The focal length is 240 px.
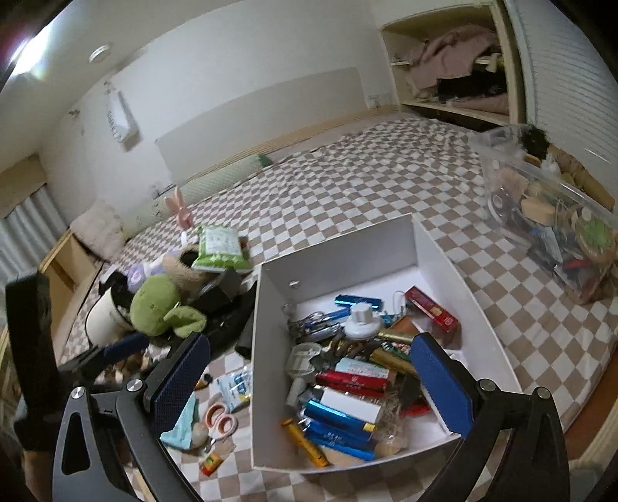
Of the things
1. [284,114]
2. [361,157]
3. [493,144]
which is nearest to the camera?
[493,144]

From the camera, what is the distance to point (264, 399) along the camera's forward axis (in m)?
0.243

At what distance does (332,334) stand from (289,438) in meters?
0.170

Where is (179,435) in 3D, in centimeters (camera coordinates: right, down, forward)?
(-21.8, 28.0, 27.7)

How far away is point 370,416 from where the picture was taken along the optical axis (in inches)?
7.67

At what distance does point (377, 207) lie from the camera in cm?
59.5

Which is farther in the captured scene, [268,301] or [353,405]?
[268,301]

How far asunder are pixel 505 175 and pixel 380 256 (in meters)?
0.298

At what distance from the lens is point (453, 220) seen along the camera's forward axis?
47.5 centimetres

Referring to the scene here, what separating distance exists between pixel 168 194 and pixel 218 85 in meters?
0.631

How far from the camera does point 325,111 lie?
111.0 cm

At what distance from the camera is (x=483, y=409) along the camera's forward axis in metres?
0.051

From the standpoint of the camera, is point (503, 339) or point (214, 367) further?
point (214, 367)

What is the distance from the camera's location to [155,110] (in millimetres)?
837

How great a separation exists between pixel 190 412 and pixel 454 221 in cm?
66.2

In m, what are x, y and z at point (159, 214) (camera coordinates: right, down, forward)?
(-0.801, -0.273, 1.057)

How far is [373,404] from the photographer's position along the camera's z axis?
20.2cm
